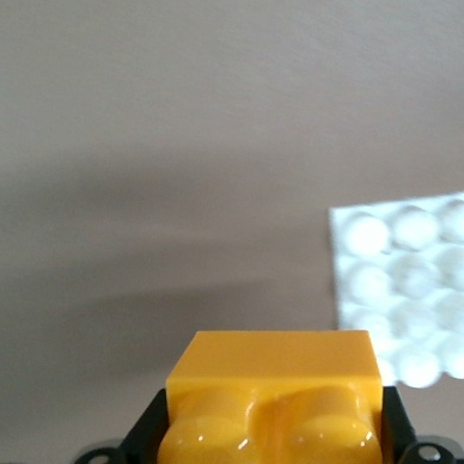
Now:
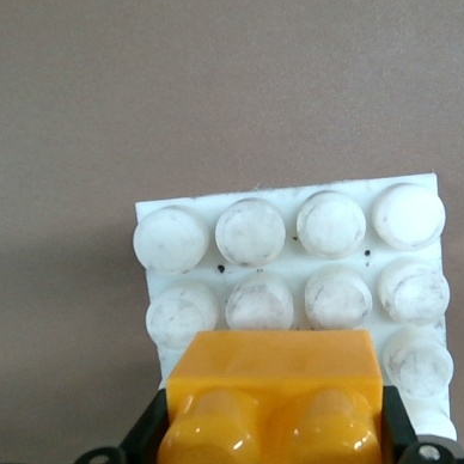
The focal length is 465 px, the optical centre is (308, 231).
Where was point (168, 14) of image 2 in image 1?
[359, 79]
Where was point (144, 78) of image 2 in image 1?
[340, 123]
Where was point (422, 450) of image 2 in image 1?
on the gripper
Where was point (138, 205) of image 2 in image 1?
[333, 210]
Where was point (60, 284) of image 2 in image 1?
[273, 264]
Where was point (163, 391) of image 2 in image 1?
on the gripper
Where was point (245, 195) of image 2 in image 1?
[403, 202]
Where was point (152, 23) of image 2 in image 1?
[348, 85]
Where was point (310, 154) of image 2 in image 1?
[443, 173]
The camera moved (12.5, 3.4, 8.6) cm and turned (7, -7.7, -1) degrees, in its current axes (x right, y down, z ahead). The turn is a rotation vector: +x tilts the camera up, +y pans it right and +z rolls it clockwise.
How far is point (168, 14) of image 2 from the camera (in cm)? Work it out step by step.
Same point in image 1: (359, 79)
Lens distortion: small
With the camera's turn undone = (359, 79) rotated by (-7, 7.7, 1) degrees = (423, 138)
Disparity in x = 423 - 168 = 255 px
Pixels from centre = 423 - 308 = 115 px
Depth = (focal length * move right - pixels from centre * move ahead) / disparity = (465 * 12.5 - 115 * 8.6) / 255 = (5812.5 - 989) / 255 = 4823.5 / 255 = 18.9 cm
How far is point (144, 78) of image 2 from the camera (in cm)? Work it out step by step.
Same point in image 1: (340, 123)
Lens distortion: small
With the camera's turn undone = (340, 123) rotated by (-7, 7.7, 1) degrees = (404, 181)
Disparity in x = 404 - 144 = 260 px
Pixels from centre = 404 - 308 = 96 px
Depth = (focal length * move right - pixels from centre * move ahead) / disparity = (465 * 12.5 - 96 * 8.6) / 260 = (5812.5 - 825.6) / 260 = 4986.9 / 260 = 19.2 cm
